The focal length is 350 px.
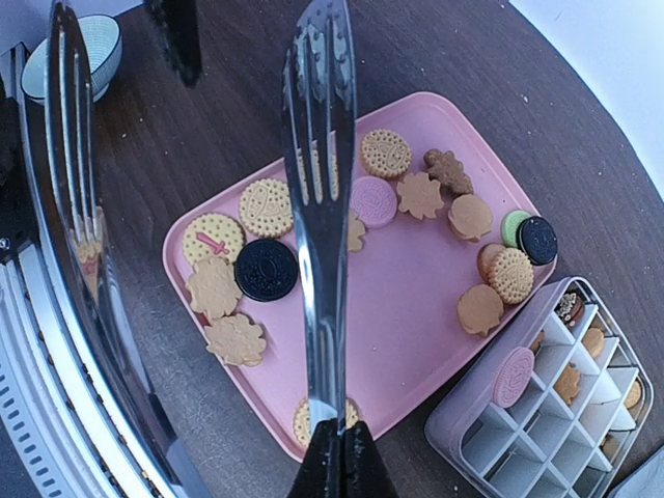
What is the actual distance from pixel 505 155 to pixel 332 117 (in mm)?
318

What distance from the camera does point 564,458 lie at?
0.723ft

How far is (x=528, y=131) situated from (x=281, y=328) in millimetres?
343

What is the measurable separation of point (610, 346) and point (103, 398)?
0.434m

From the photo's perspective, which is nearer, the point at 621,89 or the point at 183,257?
the point at 183,257

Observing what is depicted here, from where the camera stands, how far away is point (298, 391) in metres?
0.242

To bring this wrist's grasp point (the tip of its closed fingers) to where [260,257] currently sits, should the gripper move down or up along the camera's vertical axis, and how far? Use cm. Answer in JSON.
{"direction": "up", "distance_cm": 4.7}

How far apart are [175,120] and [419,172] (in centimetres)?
22.6

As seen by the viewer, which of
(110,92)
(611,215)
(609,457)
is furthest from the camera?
(611,215)

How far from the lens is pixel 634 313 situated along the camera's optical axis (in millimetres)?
316

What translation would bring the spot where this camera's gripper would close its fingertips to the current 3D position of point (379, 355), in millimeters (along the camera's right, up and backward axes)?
(30, -28, -166)

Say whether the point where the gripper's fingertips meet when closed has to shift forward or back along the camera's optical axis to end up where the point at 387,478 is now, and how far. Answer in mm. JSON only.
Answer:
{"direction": "back", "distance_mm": 29}

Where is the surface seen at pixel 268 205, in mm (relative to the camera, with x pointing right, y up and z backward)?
(-53, 31, -265)

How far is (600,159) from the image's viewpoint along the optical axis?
37.0 centimetres

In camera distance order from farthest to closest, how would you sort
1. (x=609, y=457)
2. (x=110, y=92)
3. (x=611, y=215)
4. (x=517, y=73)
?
(x=517, y=73) > (x=611, y=215) > (x=110, y=92) > (x=609, y=457)

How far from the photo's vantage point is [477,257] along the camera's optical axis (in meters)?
0.293

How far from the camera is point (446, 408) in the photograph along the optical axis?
0.238 meters

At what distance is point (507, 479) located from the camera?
0.212 meters

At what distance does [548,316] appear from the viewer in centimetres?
23.1

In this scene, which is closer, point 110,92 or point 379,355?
point 379,355

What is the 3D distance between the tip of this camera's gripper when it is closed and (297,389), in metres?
0.161

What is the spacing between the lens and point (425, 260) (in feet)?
0.932

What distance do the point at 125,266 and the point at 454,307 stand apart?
27.1 cm

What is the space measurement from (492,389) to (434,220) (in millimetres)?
150

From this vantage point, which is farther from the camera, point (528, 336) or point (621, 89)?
point (621, 89)

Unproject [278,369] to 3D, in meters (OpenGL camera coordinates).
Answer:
(-0.043, -0.089, -0.243)

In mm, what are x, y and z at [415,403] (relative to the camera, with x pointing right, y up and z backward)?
(59, -117, -243)
